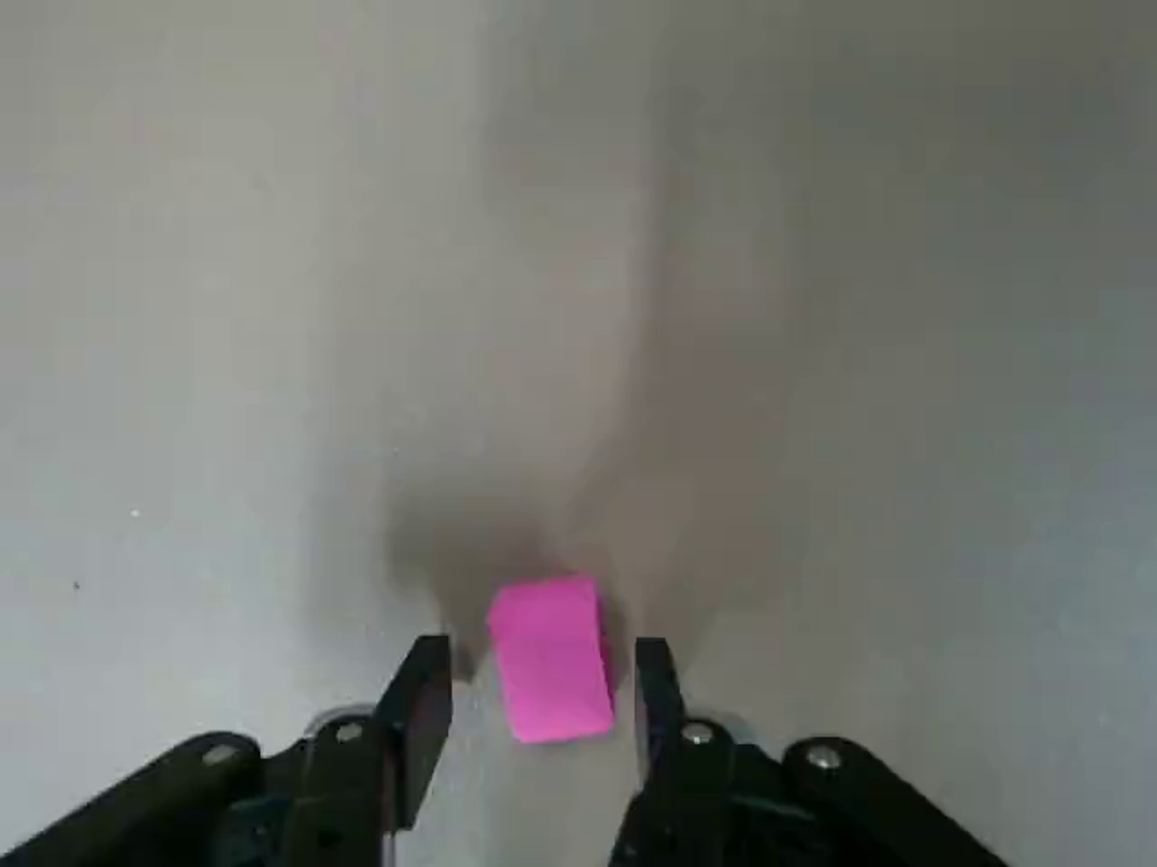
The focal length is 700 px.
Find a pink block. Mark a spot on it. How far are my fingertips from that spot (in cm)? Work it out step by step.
Where the fingertips would meet: at (544, 670), depth ~ 15.6 cm
Pink block: at (545, 622), depth ~ 15.0 cm
Ahead = object depth - fingertip depth = 15.0 - 15.6 = -0.6 cm
Right of the fingertips ~ 0.0 cm
Down from the fingertips ~ -1.2 cm
Total distance = sqrt(ahead**2 + right**2 + down**2) = sqrt((-0.6)**2 + 0.0**2 + (-1.2)**2) = 1.3 cm
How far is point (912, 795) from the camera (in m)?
0.09
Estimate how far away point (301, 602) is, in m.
0.16
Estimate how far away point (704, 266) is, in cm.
14.8
